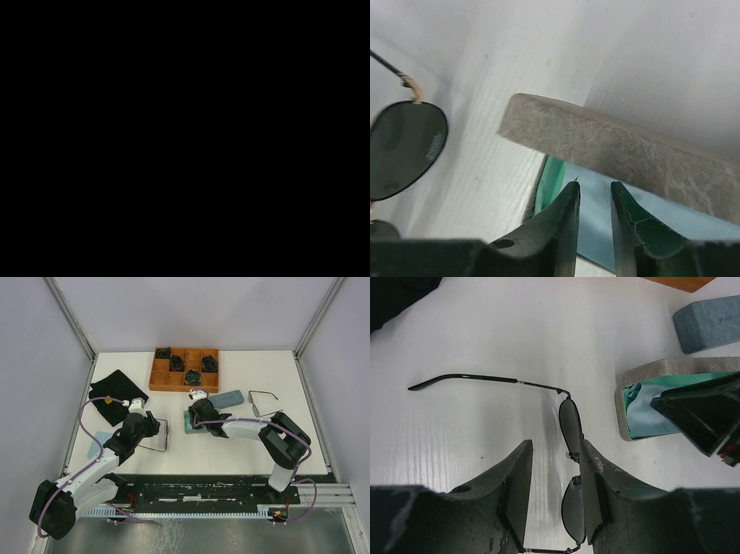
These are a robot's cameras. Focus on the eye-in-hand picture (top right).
<question>is the gripper right of the grey lid at (659, 172)
True or false?</question>
<answer>False</answer>
<question>Work out how far the grey lid at (659, 172) is from the camera's viewpoint. Give it in inches.</question>
<answer>The depth is 3.7 inches.</answer>
